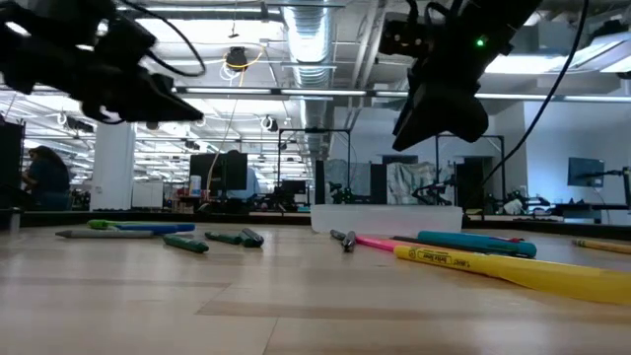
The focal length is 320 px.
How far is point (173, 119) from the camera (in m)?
0.400
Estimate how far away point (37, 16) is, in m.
0.373
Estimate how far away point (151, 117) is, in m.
0.390
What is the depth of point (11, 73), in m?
0.368
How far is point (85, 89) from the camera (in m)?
0.317
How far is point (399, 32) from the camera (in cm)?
27.9
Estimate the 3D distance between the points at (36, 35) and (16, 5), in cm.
3.2
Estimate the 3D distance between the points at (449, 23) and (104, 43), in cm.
37.5
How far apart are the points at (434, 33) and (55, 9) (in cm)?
42.0
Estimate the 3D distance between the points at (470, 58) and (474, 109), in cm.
6.5
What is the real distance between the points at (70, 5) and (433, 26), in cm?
40.8
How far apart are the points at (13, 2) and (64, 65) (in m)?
0.083
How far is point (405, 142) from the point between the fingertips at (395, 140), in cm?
2.7
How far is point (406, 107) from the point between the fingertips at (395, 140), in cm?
4.0
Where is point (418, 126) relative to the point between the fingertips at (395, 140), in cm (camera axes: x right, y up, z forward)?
1.3, 0.9, -4.6
